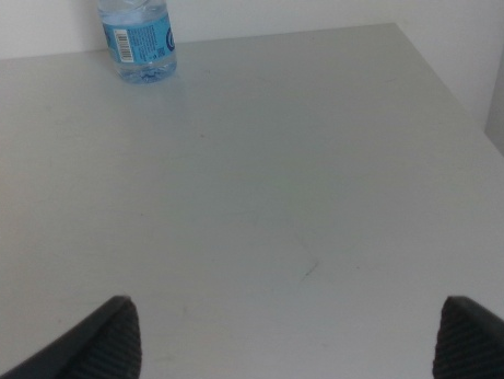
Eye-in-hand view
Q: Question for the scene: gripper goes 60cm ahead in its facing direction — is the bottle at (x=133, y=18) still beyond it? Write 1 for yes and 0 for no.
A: 0
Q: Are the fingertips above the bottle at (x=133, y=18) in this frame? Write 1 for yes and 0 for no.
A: 0
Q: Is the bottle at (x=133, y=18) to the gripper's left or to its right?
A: left
